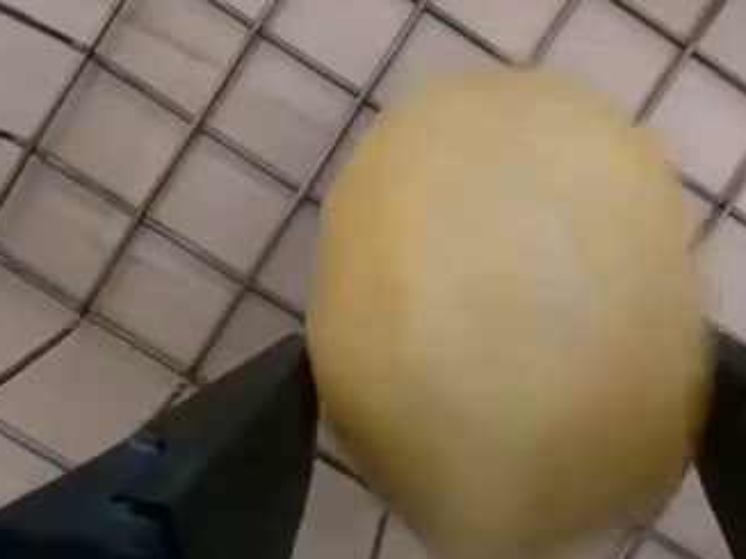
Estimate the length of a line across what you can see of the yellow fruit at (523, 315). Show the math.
True size: about 5.2 cm
Endpoints: (307, 341), (705, 294)
Apparent size = sqrt((705 - 307)^2 + (341 - 294)^2) = 401 px
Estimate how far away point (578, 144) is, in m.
0.09
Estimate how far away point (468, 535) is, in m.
0.09
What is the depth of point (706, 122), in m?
0.17
